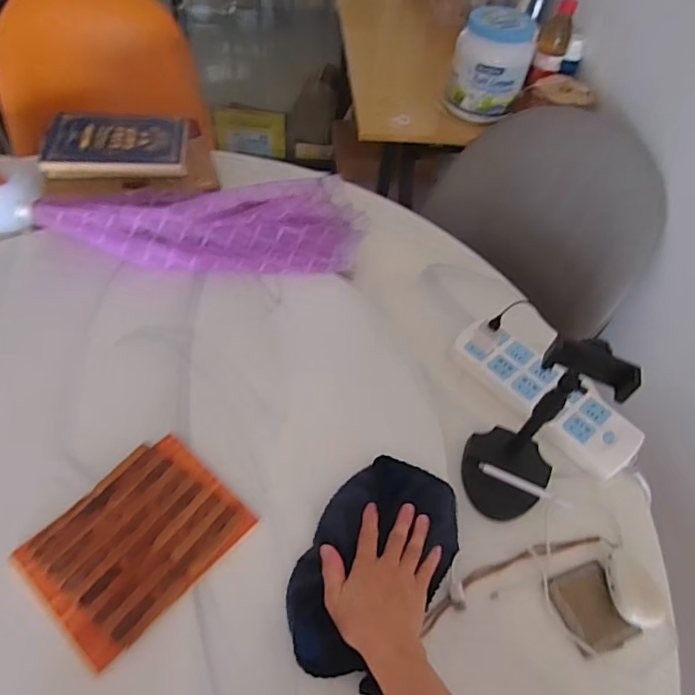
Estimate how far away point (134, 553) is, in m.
0.507
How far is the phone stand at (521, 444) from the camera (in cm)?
53.7
